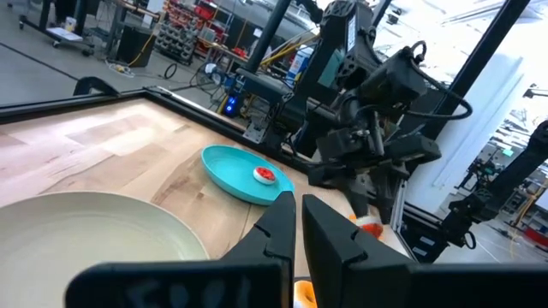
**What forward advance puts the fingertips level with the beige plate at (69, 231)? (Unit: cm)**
~10.5 cm

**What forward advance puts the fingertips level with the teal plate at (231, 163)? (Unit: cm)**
~37.4 cm

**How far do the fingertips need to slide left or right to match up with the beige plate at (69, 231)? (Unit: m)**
0.190 m left

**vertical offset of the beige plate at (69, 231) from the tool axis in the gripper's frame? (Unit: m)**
0.087 m down

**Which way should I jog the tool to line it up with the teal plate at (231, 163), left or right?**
left

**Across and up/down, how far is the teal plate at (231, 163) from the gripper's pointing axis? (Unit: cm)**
9.3 cm left, 12.9 cm down

